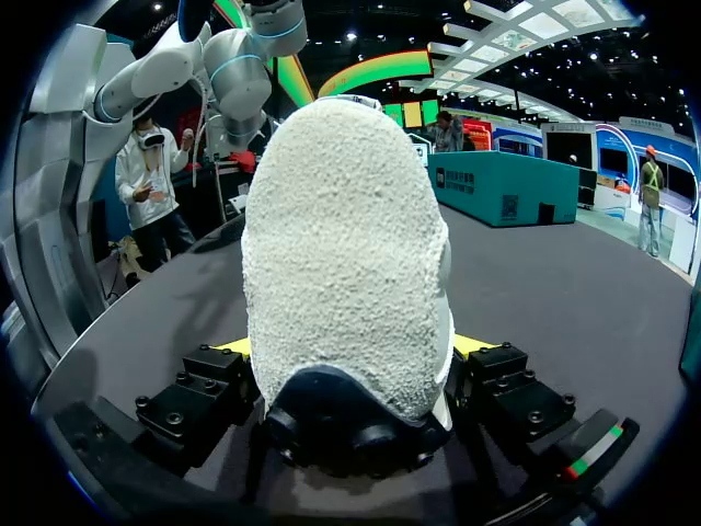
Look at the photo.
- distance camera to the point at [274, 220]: 6 cm
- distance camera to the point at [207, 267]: 30 cm
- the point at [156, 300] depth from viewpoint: 21 cm
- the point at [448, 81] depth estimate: 589 cm
